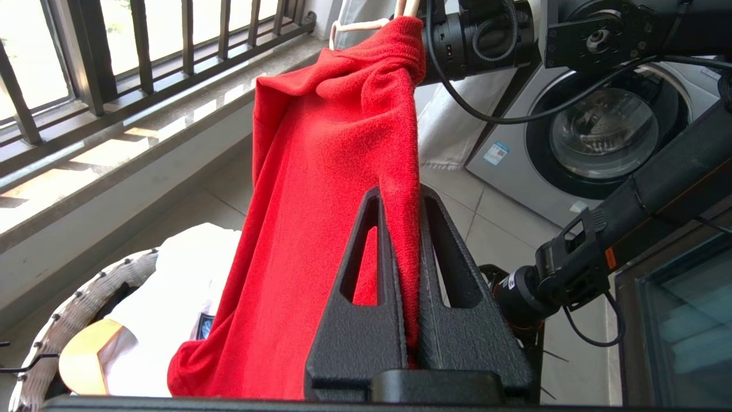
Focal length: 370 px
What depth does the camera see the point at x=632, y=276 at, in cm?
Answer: 152.9
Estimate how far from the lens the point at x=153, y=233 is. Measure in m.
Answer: 1.032
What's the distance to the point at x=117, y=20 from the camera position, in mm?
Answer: 785
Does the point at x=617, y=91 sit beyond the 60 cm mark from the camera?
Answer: yes
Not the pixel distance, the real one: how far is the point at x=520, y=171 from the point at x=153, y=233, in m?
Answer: 1.350
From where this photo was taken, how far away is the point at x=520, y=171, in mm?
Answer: 1535
